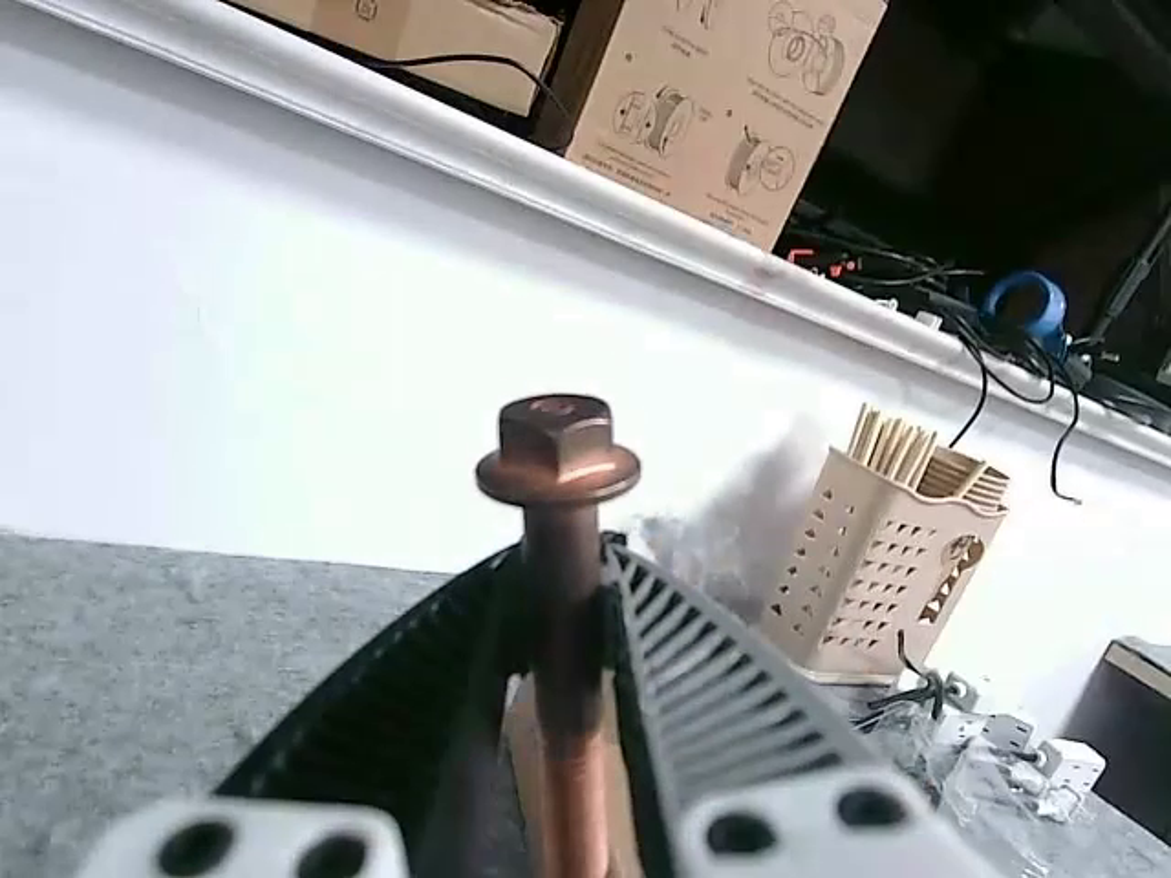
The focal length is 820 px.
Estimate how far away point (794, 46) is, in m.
0.56
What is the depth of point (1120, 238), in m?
1.14
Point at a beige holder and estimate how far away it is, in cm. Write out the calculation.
Position in the image: (884, 558)
Endpoints: (834, 681), (914, 491)
Size in pixels = √((914 − 834)² + (681 − 491)²) = 206 px
Real size ≈ 15.3 cm
Distance from the camera = focal length × real size ÷ size in pixels = 820 × 15.3 ÷ 206 = 60.9 cm
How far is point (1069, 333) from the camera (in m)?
1.07
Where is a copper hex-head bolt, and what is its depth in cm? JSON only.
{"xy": [558, 465], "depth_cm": 11.0}
